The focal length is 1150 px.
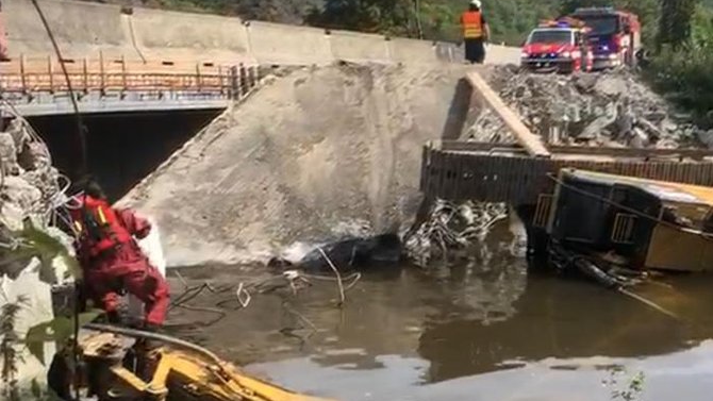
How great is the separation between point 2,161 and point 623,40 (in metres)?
29.2

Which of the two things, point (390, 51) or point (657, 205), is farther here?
point (390, 51)

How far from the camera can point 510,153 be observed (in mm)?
16369

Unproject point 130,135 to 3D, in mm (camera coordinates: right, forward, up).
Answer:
(-3588, 18273, 1030)

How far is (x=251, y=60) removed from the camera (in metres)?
23.7

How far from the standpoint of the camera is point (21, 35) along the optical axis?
1759cm

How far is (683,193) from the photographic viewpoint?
1490 centimetres

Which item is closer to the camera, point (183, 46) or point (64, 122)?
point (64, 122)

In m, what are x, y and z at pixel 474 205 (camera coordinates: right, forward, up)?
(1.90, 18.65, -0.09)

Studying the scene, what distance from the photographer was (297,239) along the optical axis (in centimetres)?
1615

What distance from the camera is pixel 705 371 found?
11.2 m

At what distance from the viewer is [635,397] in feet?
32.7

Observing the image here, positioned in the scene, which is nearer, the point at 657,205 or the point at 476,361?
the point at 476,361

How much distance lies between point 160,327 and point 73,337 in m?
7.04

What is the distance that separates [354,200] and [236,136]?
2065 mm

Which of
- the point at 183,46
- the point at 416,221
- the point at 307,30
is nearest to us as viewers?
the point at 416,221

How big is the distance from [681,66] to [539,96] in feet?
30.8

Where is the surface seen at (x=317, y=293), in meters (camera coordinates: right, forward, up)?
(-0.49, 14.46, -1.16)

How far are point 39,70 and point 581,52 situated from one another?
66.2 feet

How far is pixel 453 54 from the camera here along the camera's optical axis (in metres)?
32.0

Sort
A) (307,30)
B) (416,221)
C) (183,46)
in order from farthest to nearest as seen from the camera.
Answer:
(307,30), (183,46), (416,221)

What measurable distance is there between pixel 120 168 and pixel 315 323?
6172mm

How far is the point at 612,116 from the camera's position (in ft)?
80.7
